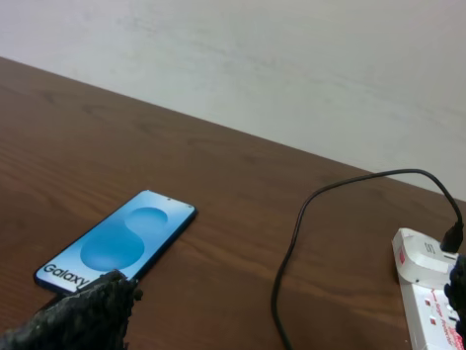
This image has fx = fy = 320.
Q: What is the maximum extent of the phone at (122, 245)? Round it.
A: 15 cm
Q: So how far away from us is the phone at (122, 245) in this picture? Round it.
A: 31 cm
